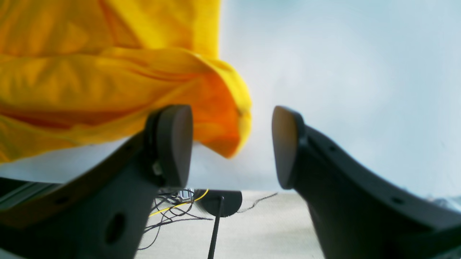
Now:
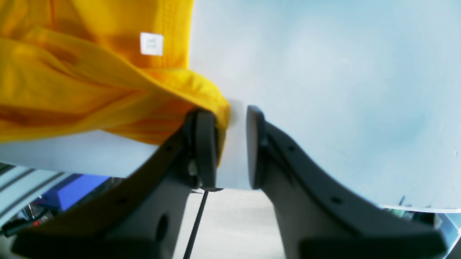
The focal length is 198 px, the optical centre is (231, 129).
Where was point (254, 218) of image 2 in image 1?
[268, 242]
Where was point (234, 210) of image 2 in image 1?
[247, 235]
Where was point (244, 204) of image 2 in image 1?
[256, 227]
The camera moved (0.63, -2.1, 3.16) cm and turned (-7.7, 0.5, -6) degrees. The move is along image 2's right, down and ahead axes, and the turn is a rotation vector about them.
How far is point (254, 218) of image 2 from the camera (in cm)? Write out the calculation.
Match in image 1: (268, 242)
Lens distortion: small
With the camera's turn undone = (268, 242) rotated by (7.7, -0.5, 6) degrees = (254, 212)
Parallax in y = 212 - 218 = -6 px, too small to triangulate
Estimated depth ≈ 113.7 cm
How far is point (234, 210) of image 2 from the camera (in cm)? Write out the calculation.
Match in image 1: (247, 235)
Lens distortion: small
With the camera's turn undone = (247, 235) rotated by (7.7, -0.5, 6) degrees = (235, 204)
Parallax in y = 204 - 210 = -6 px, too small to triangulate
Estimated depth ≈ 111.6 cm
